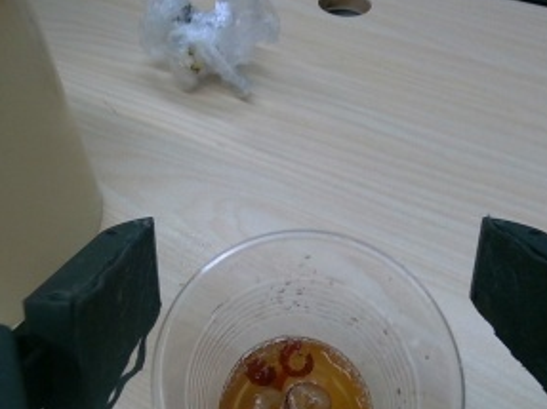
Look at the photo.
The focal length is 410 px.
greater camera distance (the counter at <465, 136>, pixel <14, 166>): counter at <465, 136>
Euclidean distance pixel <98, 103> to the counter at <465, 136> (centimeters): 25.8
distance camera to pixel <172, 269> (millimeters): 215
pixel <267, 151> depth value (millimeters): 269
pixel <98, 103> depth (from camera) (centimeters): 29.8
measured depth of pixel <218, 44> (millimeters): 276
